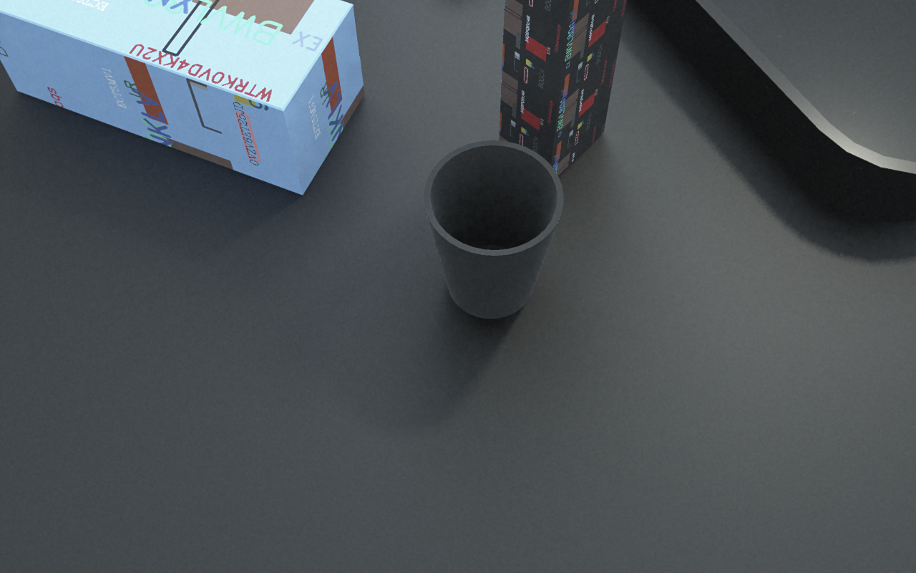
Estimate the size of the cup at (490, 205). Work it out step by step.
True size ≈ 8.9 cm
Edge pixels: (455, 302), (514, 143)
Size in pixels = √((514 - 455)² + (302 - 143)²) = 170 px
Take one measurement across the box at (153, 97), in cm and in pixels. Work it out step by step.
True size ≈ 19.2 cm
Edge pixels: (34, 97), (362, 97)
Size in pixels = 362 - 34 = 328 px
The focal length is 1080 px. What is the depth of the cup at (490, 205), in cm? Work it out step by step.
Distance from the camera = focal length × true size / size in pixels = 1080 × 8.9 / 170 = 56.5 cm
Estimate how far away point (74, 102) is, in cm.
61.7
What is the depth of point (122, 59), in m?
0.556
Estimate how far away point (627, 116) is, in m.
0.623
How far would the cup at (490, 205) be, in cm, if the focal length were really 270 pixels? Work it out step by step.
Distance from the camera = focal length × true size / size in pixels = 270 × 8.9 / 170 = 14.1 cm
